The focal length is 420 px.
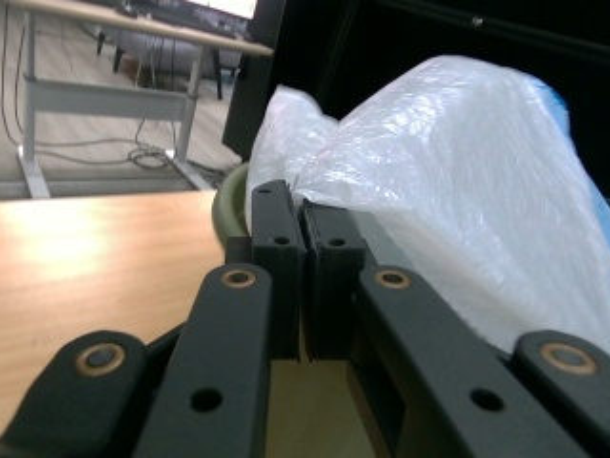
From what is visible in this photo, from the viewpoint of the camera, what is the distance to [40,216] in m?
0.469

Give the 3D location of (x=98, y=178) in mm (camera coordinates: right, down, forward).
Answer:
(-969, -237, 1852)

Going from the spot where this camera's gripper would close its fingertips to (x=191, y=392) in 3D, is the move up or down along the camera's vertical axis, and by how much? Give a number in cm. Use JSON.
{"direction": "down", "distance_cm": 2.5}

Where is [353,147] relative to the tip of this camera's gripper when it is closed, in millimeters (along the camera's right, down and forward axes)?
(21, -22, 33)

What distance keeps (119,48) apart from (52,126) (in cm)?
163.5

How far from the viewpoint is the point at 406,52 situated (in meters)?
1.500

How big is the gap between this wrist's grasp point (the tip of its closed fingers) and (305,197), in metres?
0.013

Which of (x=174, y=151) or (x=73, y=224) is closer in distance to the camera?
(x=73, y=224)

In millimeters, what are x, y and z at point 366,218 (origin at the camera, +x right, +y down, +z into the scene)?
(17, -3, 117)

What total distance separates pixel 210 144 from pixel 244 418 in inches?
109.14

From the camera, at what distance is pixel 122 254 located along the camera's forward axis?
459 mm

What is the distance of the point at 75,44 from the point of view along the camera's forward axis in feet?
12.455

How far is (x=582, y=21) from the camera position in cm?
106.0

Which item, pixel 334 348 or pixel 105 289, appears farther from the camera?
pixel 105 289

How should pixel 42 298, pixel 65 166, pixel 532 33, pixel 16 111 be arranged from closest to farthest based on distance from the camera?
1. pixel 42 298
2. pixel 532 33
3. pixel 65 166
4. pixel 16 111

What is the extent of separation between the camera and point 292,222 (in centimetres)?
10.0

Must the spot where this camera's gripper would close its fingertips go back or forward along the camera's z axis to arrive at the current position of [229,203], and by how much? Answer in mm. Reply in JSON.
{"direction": "forward", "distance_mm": 100}

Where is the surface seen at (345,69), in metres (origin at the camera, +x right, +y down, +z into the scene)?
(0.156, -0.624, 1.641)

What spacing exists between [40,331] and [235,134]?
2.044 metres

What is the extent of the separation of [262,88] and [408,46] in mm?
731

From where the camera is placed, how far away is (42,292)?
1.216 ft

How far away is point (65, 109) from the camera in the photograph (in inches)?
67.44

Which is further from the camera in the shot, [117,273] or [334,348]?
[117,273]

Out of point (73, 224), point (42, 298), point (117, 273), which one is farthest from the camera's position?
point (73, 224)

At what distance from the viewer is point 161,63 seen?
2.932 m

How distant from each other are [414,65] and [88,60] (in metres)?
3.219

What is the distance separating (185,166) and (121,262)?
72.34 inches
